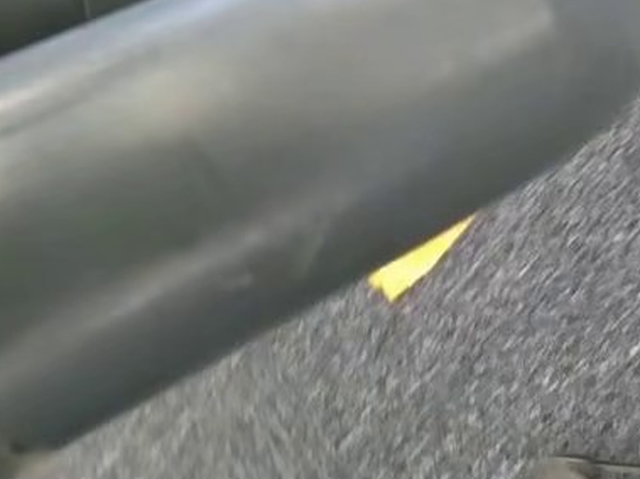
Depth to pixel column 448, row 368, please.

It's 67.7 cm away.

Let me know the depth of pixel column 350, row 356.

It's about 73.6 cm away.

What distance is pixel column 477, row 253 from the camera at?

Its depth is about 65.7 cm.

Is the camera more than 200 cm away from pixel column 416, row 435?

no

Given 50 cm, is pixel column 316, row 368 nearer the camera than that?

no

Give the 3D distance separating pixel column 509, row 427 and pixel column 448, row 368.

About 7.3 cm, straight-line.

